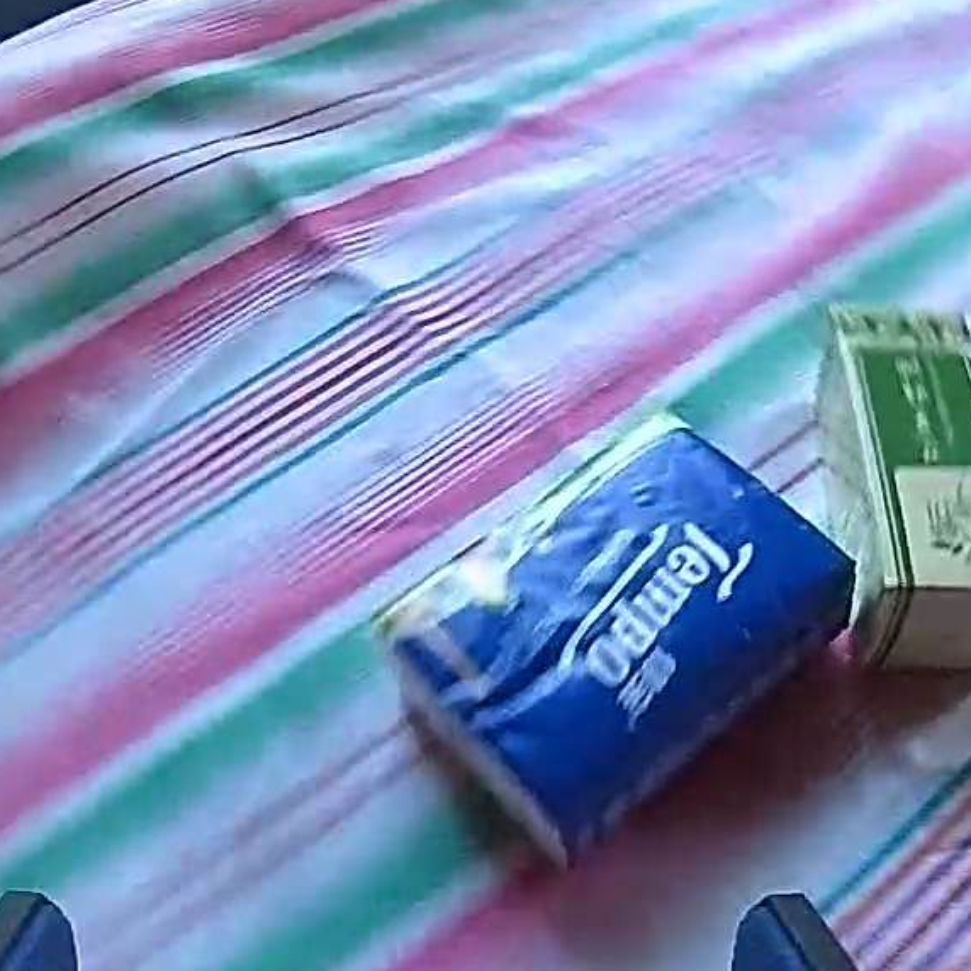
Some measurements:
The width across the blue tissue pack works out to 2.1 inches.
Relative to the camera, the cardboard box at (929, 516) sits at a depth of 6.9 inches.
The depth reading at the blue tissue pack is 7.2 inches.
